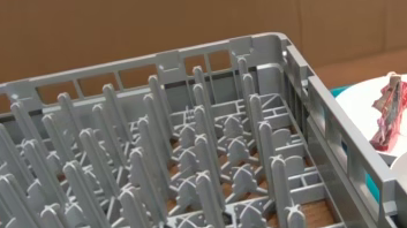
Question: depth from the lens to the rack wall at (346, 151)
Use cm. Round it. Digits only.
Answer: 26

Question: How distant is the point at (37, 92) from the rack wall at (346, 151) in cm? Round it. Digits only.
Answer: 40

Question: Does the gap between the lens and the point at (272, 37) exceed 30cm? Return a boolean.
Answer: True

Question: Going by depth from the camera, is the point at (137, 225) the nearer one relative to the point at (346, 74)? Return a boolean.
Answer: True

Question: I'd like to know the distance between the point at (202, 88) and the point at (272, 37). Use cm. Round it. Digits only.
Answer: 12

